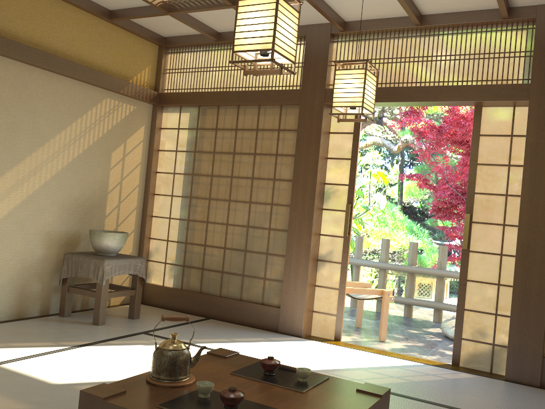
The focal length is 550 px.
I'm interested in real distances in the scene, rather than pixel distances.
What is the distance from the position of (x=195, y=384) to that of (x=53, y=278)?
127 inches

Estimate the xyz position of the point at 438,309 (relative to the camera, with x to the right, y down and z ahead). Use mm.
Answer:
(2190, 1388, 7158)

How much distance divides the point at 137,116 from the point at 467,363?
4141 millimetres

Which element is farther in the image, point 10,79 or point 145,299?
point 145,299

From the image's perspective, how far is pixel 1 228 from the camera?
4710 mm

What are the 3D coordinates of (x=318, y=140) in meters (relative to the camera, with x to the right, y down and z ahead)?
(0.44, -0.61, 5.16)

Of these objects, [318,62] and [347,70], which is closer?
[347,70]

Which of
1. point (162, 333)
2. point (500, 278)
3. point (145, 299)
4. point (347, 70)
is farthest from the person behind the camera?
point (145, 299)

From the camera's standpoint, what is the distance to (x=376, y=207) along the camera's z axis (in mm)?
11011

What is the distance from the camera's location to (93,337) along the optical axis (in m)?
4.47

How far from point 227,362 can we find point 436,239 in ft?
28.1

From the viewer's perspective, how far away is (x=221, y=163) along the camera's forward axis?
229 inches

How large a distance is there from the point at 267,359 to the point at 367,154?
8.79 m

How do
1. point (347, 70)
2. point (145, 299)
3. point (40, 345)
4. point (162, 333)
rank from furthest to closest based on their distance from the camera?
point (145, 299)
point (162, 333)
point (40, 345)
point (347, 70)

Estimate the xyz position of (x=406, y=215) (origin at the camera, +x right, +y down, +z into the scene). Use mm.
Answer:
(2692, 216, 10873)

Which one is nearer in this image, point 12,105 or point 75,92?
point 12,105

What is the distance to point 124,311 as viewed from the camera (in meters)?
5.60

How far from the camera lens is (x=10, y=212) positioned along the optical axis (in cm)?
478

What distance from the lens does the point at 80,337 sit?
175 inches

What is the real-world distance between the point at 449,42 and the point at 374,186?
643 cm

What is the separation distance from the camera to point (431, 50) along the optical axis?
478cm

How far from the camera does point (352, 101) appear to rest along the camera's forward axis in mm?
3469

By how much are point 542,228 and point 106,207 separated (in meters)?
4.11
